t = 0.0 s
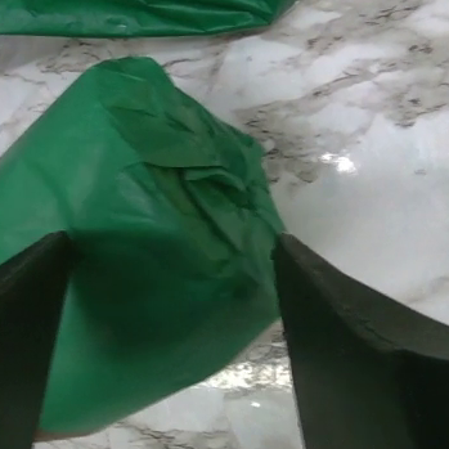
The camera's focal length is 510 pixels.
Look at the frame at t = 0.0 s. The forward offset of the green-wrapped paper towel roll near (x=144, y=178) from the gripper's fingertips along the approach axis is 0.010 m.
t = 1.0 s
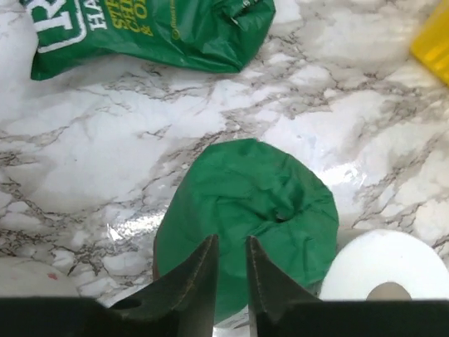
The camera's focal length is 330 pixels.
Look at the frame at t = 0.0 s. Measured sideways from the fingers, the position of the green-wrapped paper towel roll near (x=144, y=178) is 0.007 m left.
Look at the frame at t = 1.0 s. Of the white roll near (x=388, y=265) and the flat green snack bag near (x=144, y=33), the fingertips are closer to the white roll.
